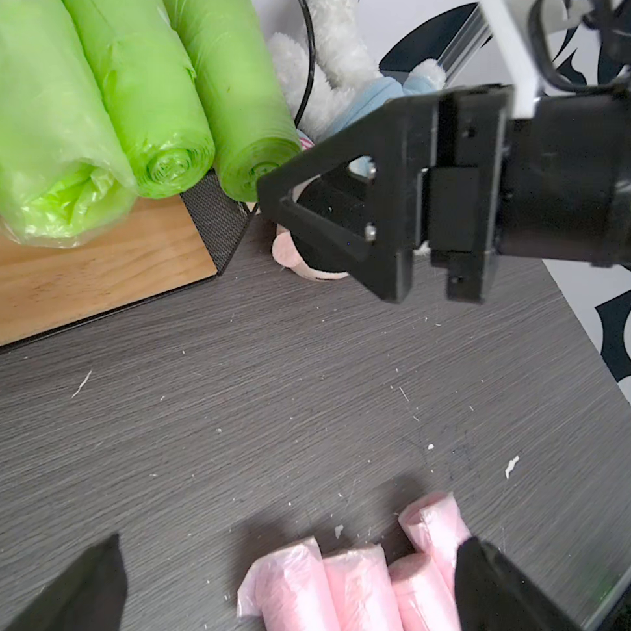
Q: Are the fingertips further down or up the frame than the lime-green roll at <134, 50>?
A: down
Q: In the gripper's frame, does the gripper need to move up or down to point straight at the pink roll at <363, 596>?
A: down
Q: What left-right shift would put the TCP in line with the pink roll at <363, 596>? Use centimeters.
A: right 5.9 cm
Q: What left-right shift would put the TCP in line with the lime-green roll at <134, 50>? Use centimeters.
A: left 6.8 cm
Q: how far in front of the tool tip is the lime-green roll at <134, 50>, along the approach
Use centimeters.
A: approx. 16.9 cm
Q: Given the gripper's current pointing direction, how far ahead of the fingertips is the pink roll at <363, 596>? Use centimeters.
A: approx. 13.7 cm
